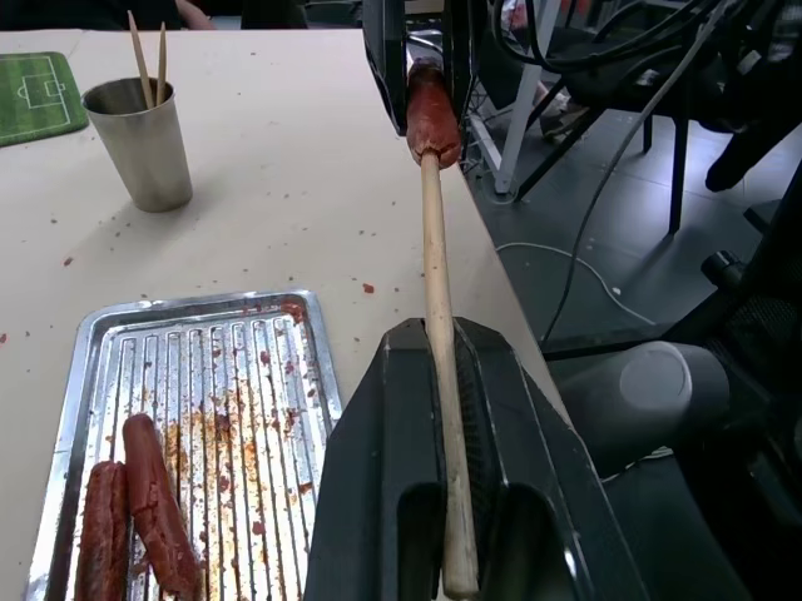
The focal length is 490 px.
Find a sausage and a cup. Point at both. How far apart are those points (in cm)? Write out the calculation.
Sausage: pixel (154, 507), depth: about 21.4 cm
Cup: pixel (143, 140), depth: about 34.4 cm
Gap in the image plane: about 21.7 cm
Depth gap = 34.4 - 21.4 = 13.0 cm
Total distance = sqrt(gap in the image plane^2 + depth gap^2) = sqrt(21.7^2 + 13.0^2) = 25.3 cm
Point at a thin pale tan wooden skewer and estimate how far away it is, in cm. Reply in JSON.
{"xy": [159, 97], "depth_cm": 35.6}
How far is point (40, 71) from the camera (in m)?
0.55
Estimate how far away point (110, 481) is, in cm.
22.1
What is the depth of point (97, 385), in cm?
27.1
